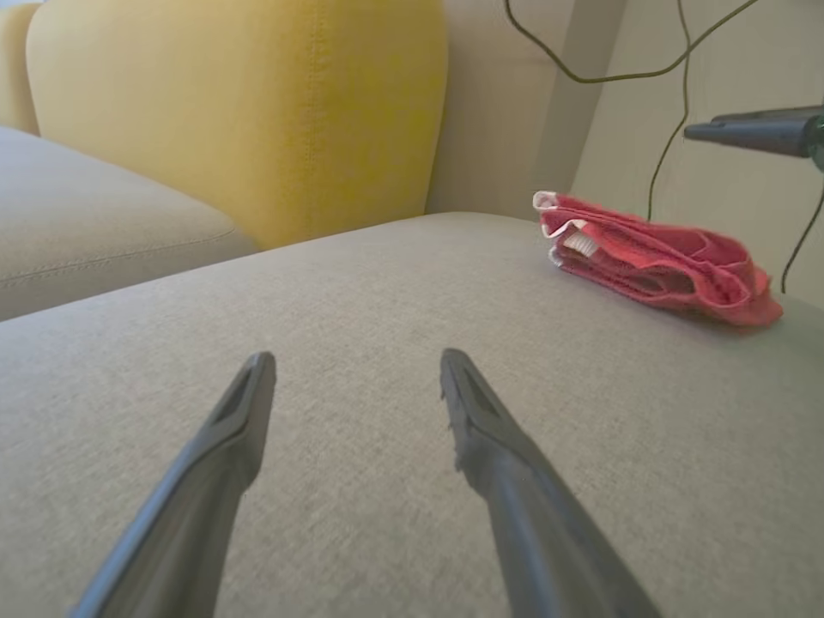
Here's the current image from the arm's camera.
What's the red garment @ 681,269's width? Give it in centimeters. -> To grasp the red garment @ 681,269, the gripper must open about 5.3 centimeters.
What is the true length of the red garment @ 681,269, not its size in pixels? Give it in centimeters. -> Physically, the red garment @ 681,269 is about 15.5 centimeters in length.
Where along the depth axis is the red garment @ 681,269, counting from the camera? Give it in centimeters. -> The red garment @ 681,269 is at a depth of 25.9 centimeters.
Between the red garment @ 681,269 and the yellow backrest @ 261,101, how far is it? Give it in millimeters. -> The yellow backrest @ 261,101 and the red garment @ 681,269 are 484 millimeters apart.
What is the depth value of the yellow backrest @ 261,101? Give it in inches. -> The yellow backrest @ 261,101 lies at roughly 20.5 inches from the camera.
